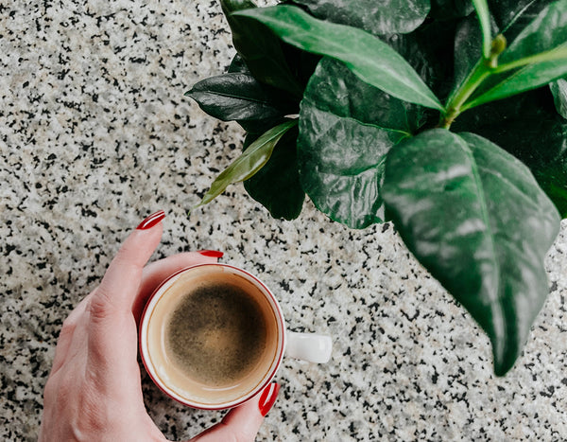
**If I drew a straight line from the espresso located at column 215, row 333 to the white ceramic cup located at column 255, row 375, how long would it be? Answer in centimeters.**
Approx. 3.0 centimeters

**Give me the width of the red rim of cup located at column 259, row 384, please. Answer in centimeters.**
Approx. 6.3 centimeters

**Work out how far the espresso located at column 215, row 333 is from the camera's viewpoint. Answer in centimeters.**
Approx. 35.7 centimeters

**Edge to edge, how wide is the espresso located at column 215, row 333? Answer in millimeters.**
Approx. 48 millimeters

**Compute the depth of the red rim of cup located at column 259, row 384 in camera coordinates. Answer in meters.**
Approx. 0.320 meters

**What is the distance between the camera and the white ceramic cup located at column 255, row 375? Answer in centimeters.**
Approx. 34.2 centimeters

